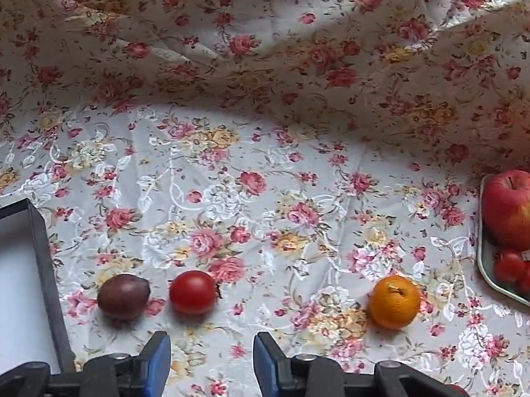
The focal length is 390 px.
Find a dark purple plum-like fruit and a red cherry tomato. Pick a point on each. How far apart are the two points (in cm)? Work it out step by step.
Dark purple plum-like fruit: pixel (124, 294), depth ≈ 27.6 cm
Red cherry tomato: pixel (193, 292), depth ≈ 27.9 cm
Offset across the image ≈ 5.1 cm
Depth offset = 27.9 − 27.6 = 0.3 cm
Straight-line distance = √(offset across the image² + depth offset²) = √(5.1² + 0.3²) = 5.1 cm
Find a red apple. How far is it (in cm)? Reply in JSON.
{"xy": [515, 209], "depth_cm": 26.9}
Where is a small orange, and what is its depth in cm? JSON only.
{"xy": [394, 303], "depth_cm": 26.6}
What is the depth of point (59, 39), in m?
0.36
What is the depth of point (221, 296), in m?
0.30
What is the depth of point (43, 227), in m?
0.31
